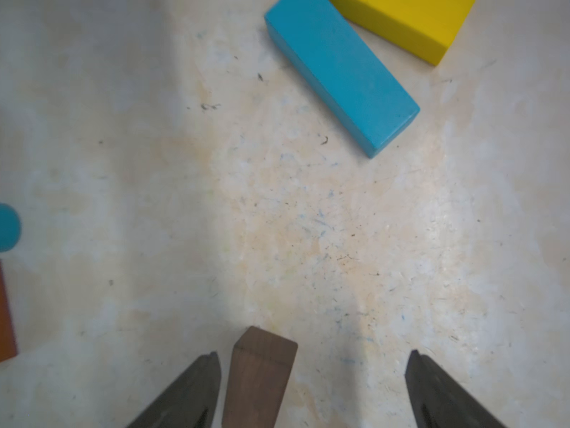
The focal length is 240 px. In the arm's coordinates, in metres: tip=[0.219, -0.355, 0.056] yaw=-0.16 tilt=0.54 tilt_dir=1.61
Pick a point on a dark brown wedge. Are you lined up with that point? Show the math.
Dark brown wedge: at (259, 382)
Spot straight below the gripper: (313, 331)
Gap right in the image ≈ -0.022 m
Gap up in the image ≈ -0.013 m
Image right, in the arm's axes = (cos(yaw), sin(yaw)) = (cos(-0.16), sin(-0.16)) = (0.987, -0.159)
Image up, in the arm's axes = (-sin(yaw), cos(yaw)) = (0.159, 0.987)
Move = gap right · image right + gap up · image up = -0.022 · (0.987, -0.159) + (-0.013) · (0.159, 0.987) = (-0.024, -0.009) m
Goal = tip + move = (0.219, -0.355) + (-0.024, -0.009) = (0.195, -0.364) m
Length of the move = √((-0.024)² + (-0.009)²) = 0.026 m
Lined up (within 0.02 m)? 0.026 ≥ 0.02, so no
